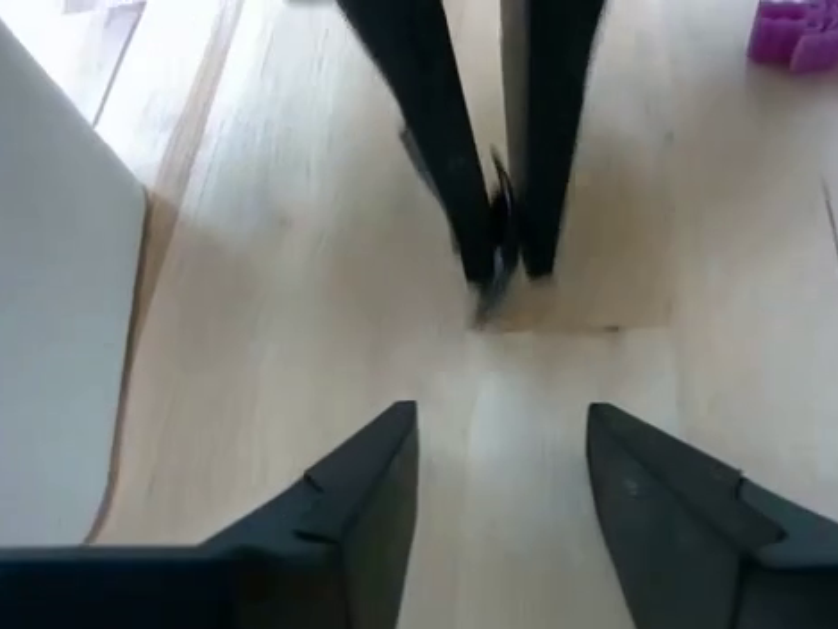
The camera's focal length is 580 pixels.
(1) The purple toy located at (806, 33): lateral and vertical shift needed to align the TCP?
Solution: 72 mm right, 74 mm up
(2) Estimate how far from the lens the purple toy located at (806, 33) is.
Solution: about 133 mm
